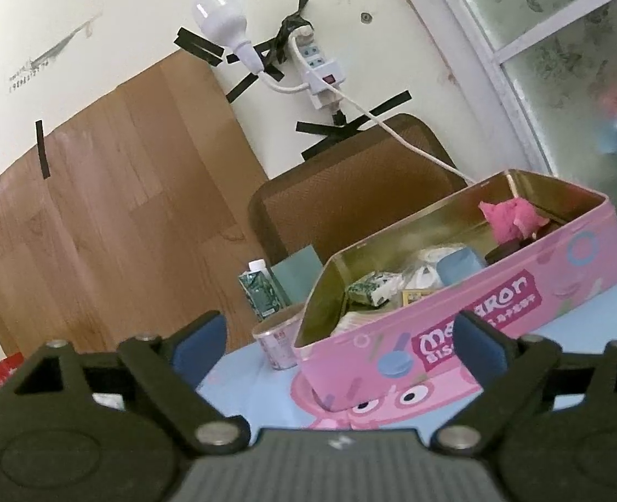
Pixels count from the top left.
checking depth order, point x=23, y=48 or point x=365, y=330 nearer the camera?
Point x=365, y=330 sits closer.
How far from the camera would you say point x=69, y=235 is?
69.7 centimeters, roughly.
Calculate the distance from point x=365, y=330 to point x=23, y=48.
I get 90.7 centimeters.
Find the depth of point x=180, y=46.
Depth: 66.0 centimeters.
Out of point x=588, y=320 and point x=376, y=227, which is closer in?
Point x=588, y=320 is in front.
